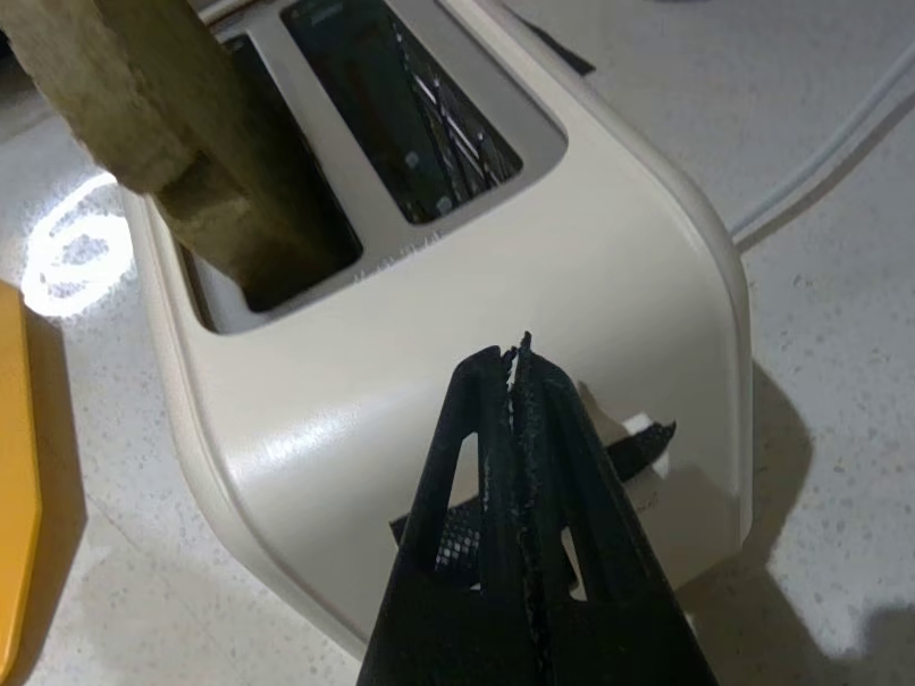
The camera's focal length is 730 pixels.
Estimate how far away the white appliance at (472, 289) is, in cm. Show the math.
Actual span: about 12.7 cm
Edges: (159, 356), (728, 235)
Span in the image = sqrt((728 - 159)^2 + (356 - 235)^2) = 582 px
Distance = focal length * actual span / span in the image = 730 * 12.7 / 582 = 15.9 cm
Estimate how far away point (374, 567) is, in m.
0.162
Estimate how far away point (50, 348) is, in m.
0.447
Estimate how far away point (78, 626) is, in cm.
33.4
